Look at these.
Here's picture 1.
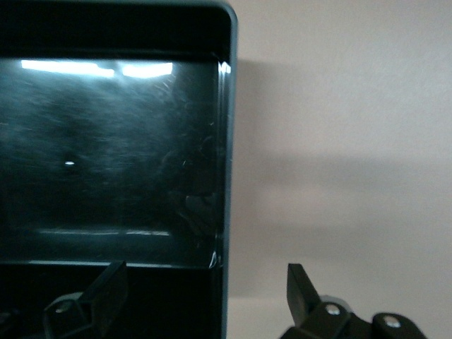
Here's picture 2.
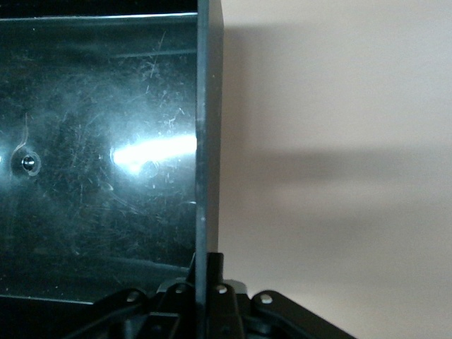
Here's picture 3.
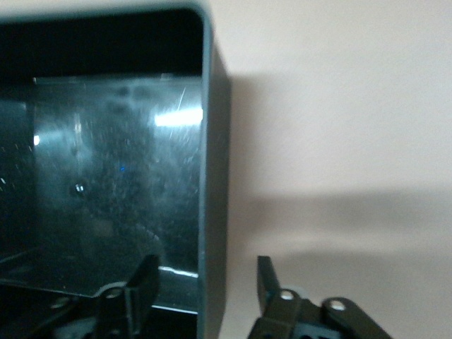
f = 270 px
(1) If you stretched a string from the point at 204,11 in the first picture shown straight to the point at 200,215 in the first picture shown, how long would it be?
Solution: ~19.4 centimetres
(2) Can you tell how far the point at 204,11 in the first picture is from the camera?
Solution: ~15.3 centimetres
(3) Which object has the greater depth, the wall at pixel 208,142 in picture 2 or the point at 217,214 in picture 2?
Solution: the point at 217,214 in picture 2
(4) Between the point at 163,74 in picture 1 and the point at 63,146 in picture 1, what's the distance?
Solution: ~12.4 centimetres
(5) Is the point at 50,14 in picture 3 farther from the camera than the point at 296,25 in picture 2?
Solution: no
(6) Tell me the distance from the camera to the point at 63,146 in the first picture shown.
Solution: ~27.2 centimetres
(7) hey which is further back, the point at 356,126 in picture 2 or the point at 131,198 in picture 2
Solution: the point at 356,126 in picture 2
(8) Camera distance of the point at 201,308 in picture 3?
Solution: ~14.4 centimetres
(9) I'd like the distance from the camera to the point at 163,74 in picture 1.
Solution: ~25.9 centimetres
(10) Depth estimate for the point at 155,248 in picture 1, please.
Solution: ~29.6 centimetres
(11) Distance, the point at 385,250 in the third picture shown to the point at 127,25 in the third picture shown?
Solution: ~25.3 centimetres
